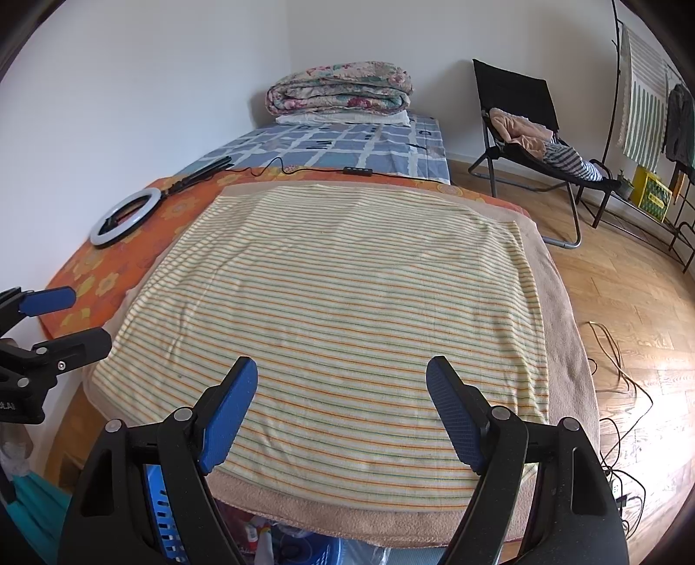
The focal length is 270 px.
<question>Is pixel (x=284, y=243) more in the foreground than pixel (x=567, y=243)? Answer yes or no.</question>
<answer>Yes</answer>
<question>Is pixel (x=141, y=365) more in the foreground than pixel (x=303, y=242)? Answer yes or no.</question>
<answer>Yes</answer>
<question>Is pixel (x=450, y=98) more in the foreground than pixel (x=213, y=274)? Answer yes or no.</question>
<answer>No</answer>
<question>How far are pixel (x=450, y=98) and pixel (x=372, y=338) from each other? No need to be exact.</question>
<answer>About 1.72 meters</answer>
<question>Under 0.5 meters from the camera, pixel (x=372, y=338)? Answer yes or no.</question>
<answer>Yes</answer>
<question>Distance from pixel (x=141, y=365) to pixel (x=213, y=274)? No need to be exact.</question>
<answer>About 0.16 meters</answer>
